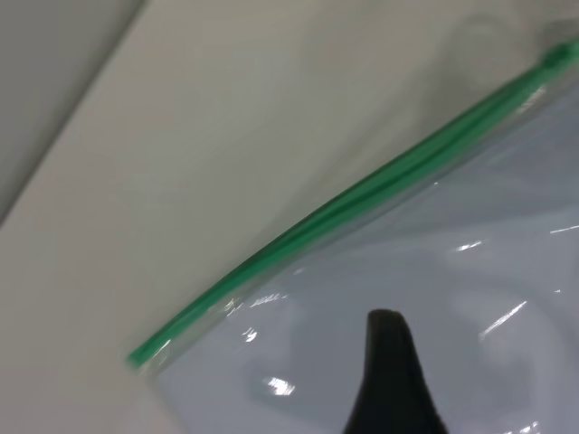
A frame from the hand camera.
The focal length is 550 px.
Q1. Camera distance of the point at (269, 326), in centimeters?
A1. 34.1 centimetres.

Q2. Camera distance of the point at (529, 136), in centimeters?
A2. 33.6 centimetres.

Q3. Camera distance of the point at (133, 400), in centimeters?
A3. 34.6 centimetres.

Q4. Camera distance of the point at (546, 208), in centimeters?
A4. 32.6 centimetres.

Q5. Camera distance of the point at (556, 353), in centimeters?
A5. 31.6 centimetres.

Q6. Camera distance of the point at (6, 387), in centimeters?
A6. 35.8 centimetres.

